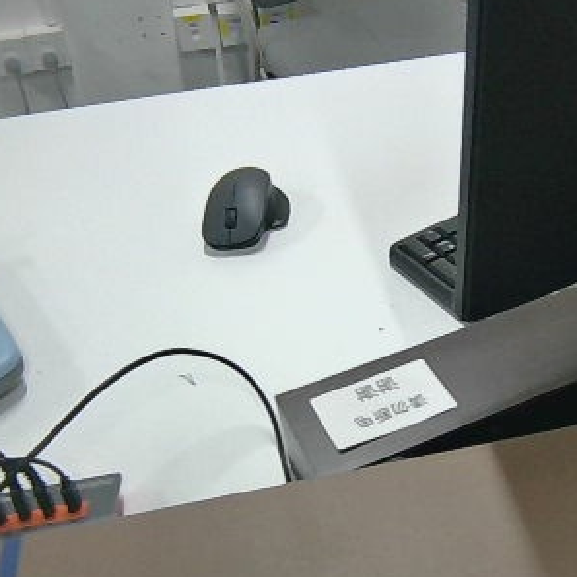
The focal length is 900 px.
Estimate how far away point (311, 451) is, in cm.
53.1
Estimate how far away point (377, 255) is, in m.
0.781
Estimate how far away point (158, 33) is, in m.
2.185
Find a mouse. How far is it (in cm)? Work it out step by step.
Position in the image: (247, 204)
Edges: (202, 234), (275, 186)
Size in the image = √((275 − 202)² + (234 − 186)²) = 87 px
True size ≈ 8.0 cm
Depth = focal length × true size ÷ size in the image = 900 × 8.0 ÷ 87 = 82.8 cm
